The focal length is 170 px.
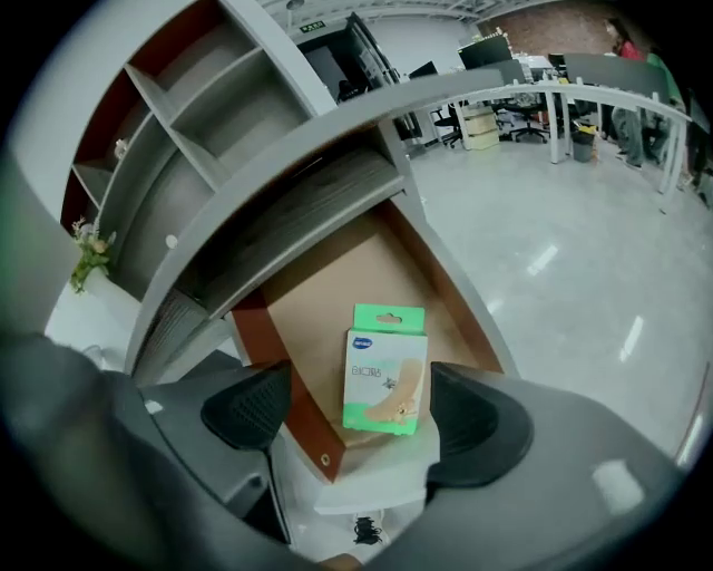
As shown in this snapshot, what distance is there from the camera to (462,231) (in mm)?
937

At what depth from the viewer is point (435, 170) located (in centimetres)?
171.5

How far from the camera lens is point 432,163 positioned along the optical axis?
6.238ft

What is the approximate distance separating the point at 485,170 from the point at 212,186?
209.5 cm

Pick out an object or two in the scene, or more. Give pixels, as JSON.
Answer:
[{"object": "open desk drawer", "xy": [333, 283]}]

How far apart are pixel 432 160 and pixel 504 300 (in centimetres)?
235.6

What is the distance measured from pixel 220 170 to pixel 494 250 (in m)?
1.175

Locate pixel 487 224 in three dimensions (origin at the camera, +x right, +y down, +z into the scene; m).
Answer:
(0.812, -0.364, 0.872)

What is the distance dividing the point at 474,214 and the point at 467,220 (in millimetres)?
77

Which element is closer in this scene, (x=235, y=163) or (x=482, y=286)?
(x=235, y=163)

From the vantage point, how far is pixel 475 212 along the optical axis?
3.225 feet

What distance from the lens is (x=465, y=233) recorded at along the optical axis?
36.04 inches

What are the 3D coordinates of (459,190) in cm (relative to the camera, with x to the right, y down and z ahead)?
(88.6, -80.8, 122.9)

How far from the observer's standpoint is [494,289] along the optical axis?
644 millimetres

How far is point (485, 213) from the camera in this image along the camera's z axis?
3.061ft

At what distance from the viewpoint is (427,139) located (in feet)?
8.246
